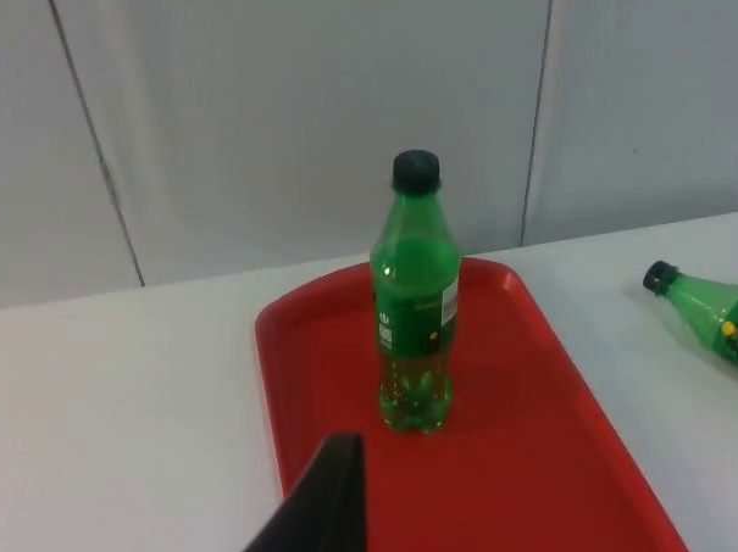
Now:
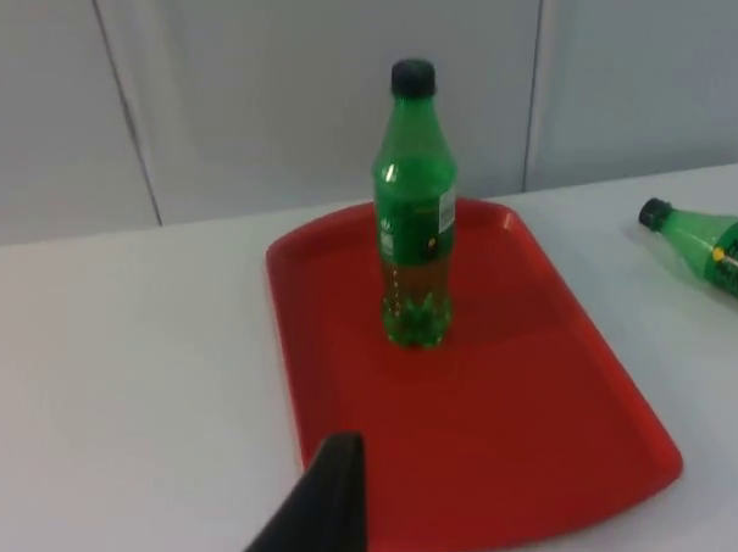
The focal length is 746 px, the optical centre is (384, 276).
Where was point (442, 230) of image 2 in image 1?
[444, 322]
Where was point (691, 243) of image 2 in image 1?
[698, 311]
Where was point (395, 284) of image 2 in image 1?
[394, 374]
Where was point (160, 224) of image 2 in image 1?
[143, 285]
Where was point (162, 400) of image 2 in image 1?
[148, 496]
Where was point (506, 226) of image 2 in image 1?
[507, 286]
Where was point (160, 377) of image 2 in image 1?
[145, 468]
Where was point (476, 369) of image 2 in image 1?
[478, 457]
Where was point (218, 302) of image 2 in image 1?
[206, 377]
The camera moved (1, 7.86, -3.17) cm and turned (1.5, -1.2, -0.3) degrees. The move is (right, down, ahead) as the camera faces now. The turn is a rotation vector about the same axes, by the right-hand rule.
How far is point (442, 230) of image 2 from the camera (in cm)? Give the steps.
In image 1: (444, 322)
Lens distortion: small
Without the rotation = (444, 322) rotated by (-1.5, 1.2, 0.3) degrees = (460, 342)
Shift in y = 342 − 230 = 112 px
Pixels from centre = 342 − 276 = 66 px
Depth = (focal length × move down − pixels from centre × move ahead) / shift = (746 × 7.86 − 66 × (-3.17)) / 112 = (5863.56 − (-209.22)) / 112 = 6072.78 / 112 = 54.2 cm
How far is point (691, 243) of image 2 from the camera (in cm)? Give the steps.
In image 1: (698, 311)
Lens distortion: small
Without the rotation = (698, 311) rotated by (-1.5, 1.2, 0.3) degrees = (717, 333)
Shift in y = 333 − 243 = 90 px
Pixels from centre = 333 − 276 = 57 px
Depth = (focal length × move down − pixels from centre × move ahead) / shift = (746 × 7.86 − 57 × (-3.17)) / 90 = (5863.56 − (-180.69)) / 90 = 6044.25 / 90 = 67.2 cm
